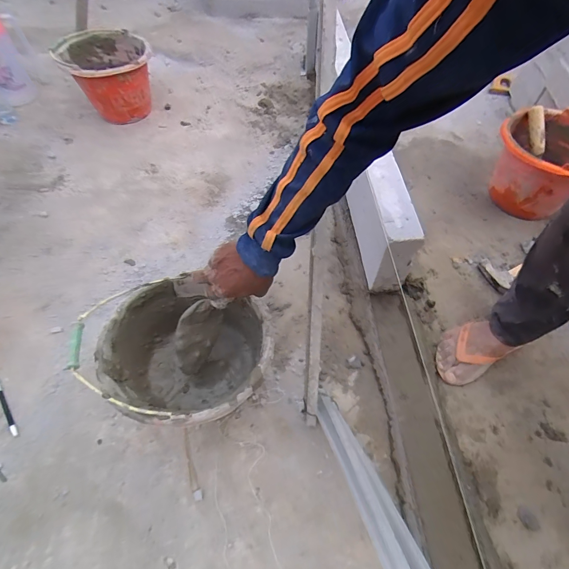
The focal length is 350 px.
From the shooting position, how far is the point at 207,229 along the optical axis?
988mm

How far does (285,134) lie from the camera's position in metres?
1.237

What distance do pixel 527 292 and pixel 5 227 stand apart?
1.298 m

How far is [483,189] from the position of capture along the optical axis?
1.088m

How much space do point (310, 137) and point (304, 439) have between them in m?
0.541

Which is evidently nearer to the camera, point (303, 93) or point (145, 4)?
point (303, 93)

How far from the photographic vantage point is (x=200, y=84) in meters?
1.443

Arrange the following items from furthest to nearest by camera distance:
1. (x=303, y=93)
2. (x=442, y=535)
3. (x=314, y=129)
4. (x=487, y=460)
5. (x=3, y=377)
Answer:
(x=303, y=93) → (x=3, y=377) → (x=487, y=460) → (x=442, y=535) → (x=314, y=129)

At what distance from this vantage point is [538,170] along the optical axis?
34.17 inches

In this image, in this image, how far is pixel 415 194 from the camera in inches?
41.36

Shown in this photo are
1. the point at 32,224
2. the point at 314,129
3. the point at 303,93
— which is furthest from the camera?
the point at 303,93

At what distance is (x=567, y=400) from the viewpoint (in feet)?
2.366

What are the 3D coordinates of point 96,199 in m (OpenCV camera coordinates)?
(-0.567, -0.257, 1.052)

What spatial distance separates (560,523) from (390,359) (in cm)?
39.4

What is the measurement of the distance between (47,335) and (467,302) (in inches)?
39.82

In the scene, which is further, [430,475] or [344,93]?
[430,475]

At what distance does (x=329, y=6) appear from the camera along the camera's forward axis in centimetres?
47.4

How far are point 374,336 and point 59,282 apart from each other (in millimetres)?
786

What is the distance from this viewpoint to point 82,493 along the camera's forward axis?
24.59 inches

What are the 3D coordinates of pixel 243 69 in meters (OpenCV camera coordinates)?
(-0.182, -0.945, 1.543)

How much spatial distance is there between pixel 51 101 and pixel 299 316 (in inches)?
51.37

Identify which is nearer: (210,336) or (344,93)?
(344,93)

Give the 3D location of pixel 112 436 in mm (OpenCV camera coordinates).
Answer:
(-341, 302, 681)
